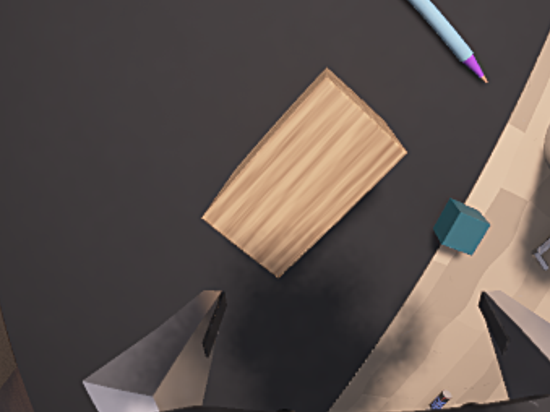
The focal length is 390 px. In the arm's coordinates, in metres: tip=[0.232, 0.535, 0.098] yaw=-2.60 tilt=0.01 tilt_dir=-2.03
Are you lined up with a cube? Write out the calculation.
Cube: at (461, 227)
Where the gripper would land: (343, 188)
Gap right in the image: about 0.068 m
Gap up in the image: about -0.015 m
Image right, in the arm's axes = (cos(yaw), sin(yaw)) = (cos(-2.60), sin(-2.60)) = (-0.857, -0.516)
Image up, in the arm's axes = (-sin(yaw), cos(yaw)) = (0.516, -0.857)
Move = gap right * image right + gap up * image up = 0.068 * (-0.857, -0.516) + (-0.015) * (0.516, -0.857) = (-0.066, -0.022) m
Goal = tip + move = (0.232, 0.535) + (-0.066, -0.022) = (0.166, 0.513) m
Distance to move = sqrt((-0.066)^2 + (-0.022)^2) = 0.070 m
Lined up (within 0.02 m)? 0.070 >= 0.02, so no
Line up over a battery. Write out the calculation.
Battery: at (438, 401)
Where the gripper would land: (343, 188)
Gap right in the image: about 0.087 m
Gap up in the image: about -0.193 m
Image right, in the arm's axes = (cos(yaw), sin(yaw)) = (cos(-2.60), sin(-2.60)) = (-0.857, -0.516)
Image up, in the arm's axes = (-sin(yaw), cos(yaw)) = (0.516, -0.857)
Move = gap right * image right + gap up * image up = 0.087 * (-0.857, -0.516) + (-0.193) * (0.516, -0.857) = (-0.174, 0.121) m
Goal = tip + move = (0.232, 0.535) + (-0.174, 0.121) = (0.058, 0.656) m
Distance to move = sqrt((-0.174)^2 + 0.121^2) = 0.212 m
Lined up already (within 0.02 m)? 0.212 >= 0.02, so no
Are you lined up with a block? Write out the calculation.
Block: at (304, 174)
Where the gripper would land: (343, 188)
Gap right in the image: about -0.020 m
Gap up in the image: about 0.033 m
Image right, in the arm's axes = (cos(yaw), sin(yaw)) = (cos(-2.60), sin(-2.60)) = (-0.857, -0.516)
Image up, in the arm's axes = (-sin(yaw), cos(yaw)) = (0.516, -0.857)
Move = gap right * image right + gap up * image up = -0.020 * (-0.857, -0.516) + 0.033 * (0.516, -0.857) = (0.034, -0.018) m
Goal = tip + move = (0.232, 0.535) + (0.034, -0.018) = (0.266, 0.517) m
Distance to move = sqrt(0.034^2 + (-0.018)^2) = 0.038 m
Lined up (within 0.02 m)? 0.038 >= 0.02, so no
